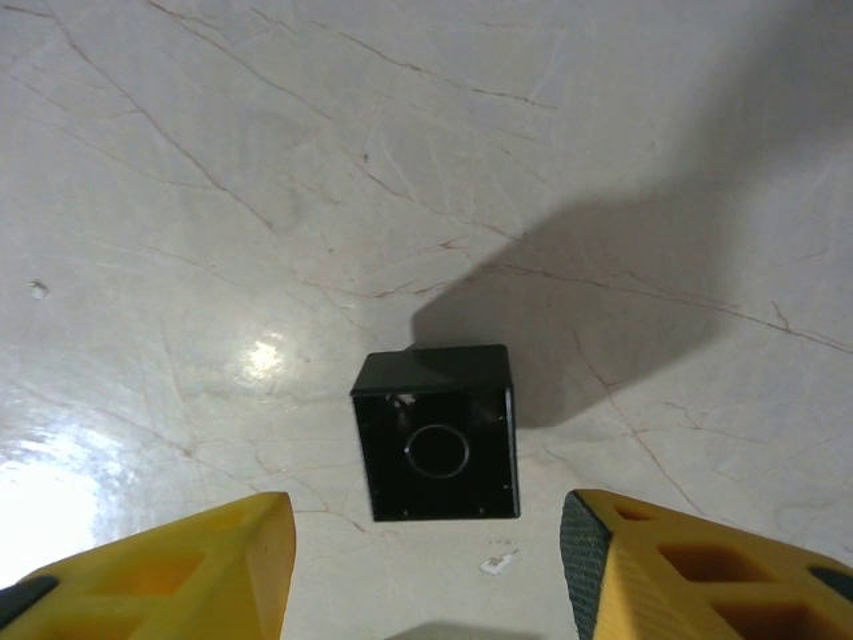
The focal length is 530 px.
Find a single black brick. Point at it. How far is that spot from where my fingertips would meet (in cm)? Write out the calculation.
Where the fingertips would meet: at (428, 519), depth ≈ 9.3 cm
Single black brick: at (439, 432), depth ≈ 10.5 cm
Ahead = object depth - fingertip depth = 10.5 - 9.3 = 1.2 cm
Right of the fingertips ≈ 0.2 cm
Down from the fingertips ≈ -1.3 cm
Straight-line distance = √(ahead² + right² + down²) = √(1.2² + 0.2² + (-1.3)²) = 1.8 cm
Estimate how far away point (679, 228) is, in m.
0.108
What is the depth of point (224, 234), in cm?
11.7
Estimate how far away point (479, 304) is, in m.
0.118
